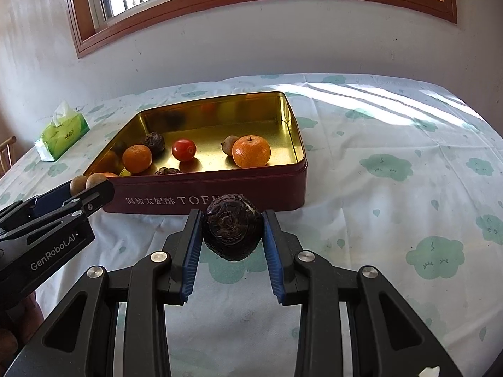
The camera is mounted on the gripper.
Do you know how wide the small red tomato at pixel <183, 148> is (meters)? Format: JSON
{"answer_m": 0.031}
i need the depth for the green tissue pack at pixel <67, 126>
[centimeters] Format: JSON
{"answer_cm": 40.0}
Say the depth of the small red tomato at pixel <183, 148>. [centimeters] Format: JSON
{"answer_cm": 26.6}
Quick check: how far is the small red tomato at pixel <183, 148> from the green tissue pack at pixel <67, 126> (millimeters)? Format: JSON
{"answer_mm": 359}
